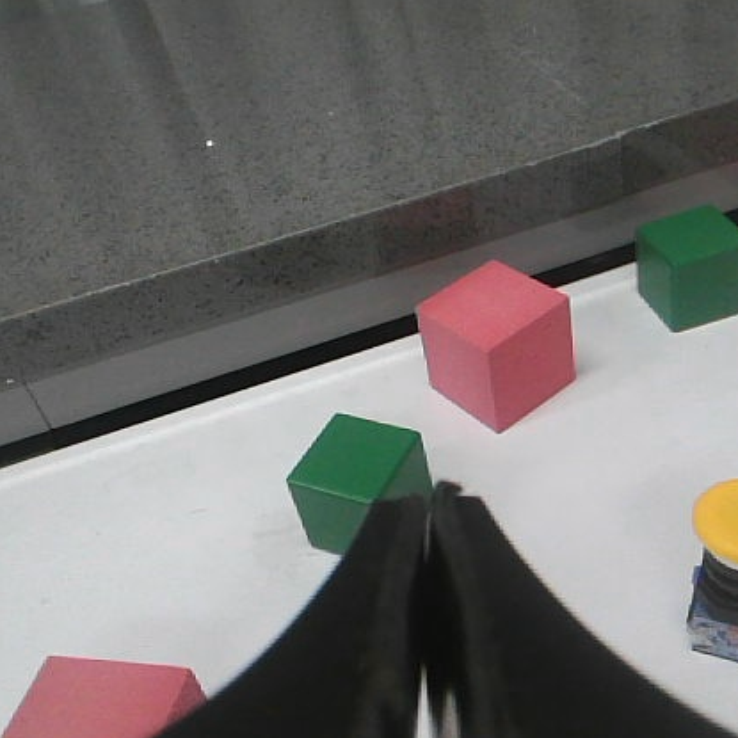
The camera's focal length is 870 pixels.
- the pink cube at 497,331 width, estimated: 9.4 centimetres
